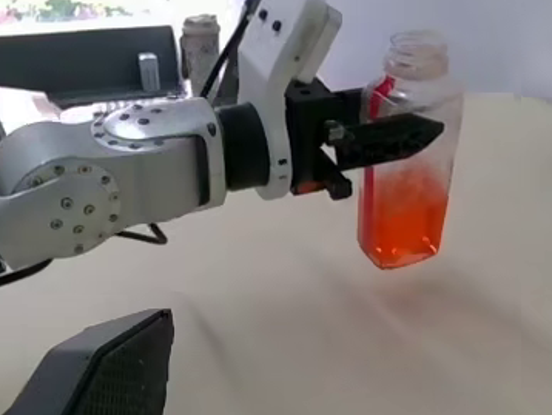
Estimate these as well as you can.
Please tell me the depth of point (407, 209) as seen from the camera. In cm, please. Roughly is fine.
Maybe 40 cm.
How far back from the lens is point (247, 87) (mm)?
326 mm from the camera.
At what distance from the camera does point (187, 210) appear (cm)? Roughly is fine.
That's 33 cm.
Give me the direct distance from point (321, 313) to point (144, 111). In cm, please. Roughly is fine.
Close to 19 cm.
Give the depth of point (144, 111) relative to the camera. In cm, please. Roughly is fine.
Maybe 32 cm.
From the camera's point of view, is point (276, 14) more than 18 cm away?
yes
